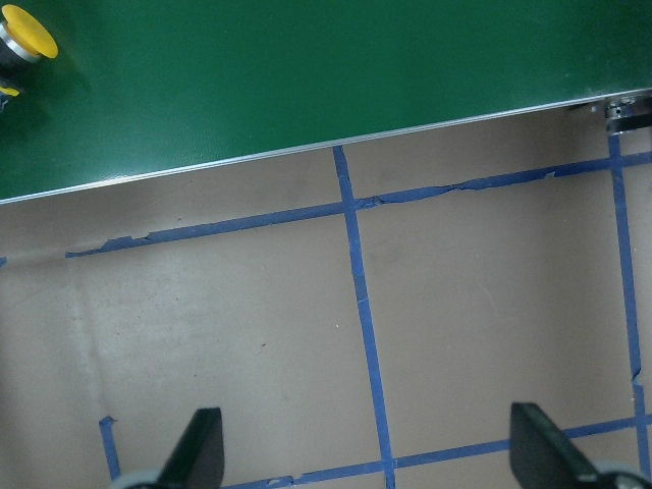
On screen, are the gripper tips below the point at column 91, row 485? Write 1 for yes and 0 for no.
0
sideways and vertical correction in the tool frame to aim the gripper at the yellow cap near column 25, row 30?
21.1 centimetres to the left / 18.1 centimetres up
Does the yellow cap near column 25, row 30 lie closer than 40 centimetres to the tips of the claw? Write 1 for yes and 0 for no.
1
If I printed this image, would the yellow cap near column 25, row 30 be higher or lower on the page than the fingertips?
higher
